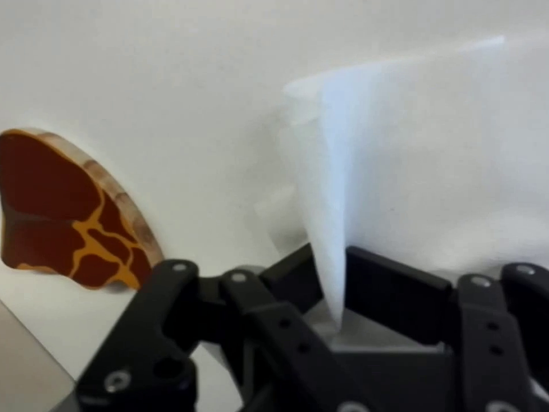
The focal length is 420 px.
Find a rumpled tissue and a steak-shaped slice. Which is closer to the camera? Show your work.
Rumpled tissue: at (449, 149), depth ~ 13.4 cm
Steak-shaped slice: at (48, 201), depth ~ 17.8 cm
Depths: 13.4 < 17.8
Closer: rumpled tissue
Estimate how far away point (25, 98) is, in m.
0.183
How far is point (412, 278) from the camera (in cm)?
12.2
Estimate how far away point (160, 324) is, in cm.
10.1
